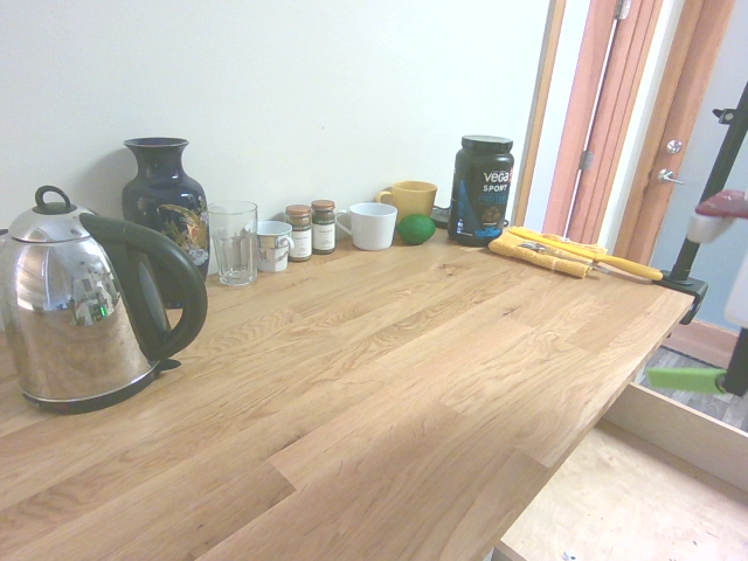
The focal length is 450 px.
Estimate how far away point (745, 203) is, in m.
0.385
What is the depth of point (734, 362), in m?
0.419
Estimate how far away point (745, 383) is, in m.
0.420
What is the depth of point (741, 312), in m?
0.339
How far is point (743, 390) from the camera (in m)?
0.424
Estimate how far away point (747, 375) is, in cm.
41.6
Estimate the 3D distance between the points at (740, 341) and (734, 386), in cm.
5.0
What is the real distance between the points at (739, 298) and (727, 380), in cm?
13.8
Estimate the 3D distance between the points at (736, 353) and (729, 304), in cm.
10.6
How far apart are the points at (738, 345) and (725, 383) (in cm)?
4.7
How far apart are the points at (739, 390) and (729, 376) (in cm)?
1.5
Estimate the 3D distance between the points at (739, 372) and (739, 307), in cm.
12.1
